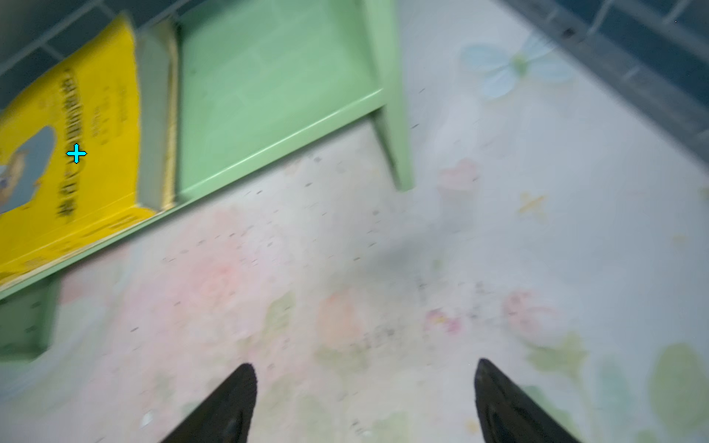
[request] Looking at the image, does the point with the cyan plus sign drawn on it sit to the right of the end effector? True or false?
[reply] False
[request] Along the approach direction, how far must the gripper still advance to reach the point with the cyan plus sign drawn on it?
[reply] Roughly 10.9cm
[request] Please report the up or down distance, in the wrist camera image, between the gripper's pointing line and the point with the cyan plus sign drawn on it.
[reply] Up 5.7cm
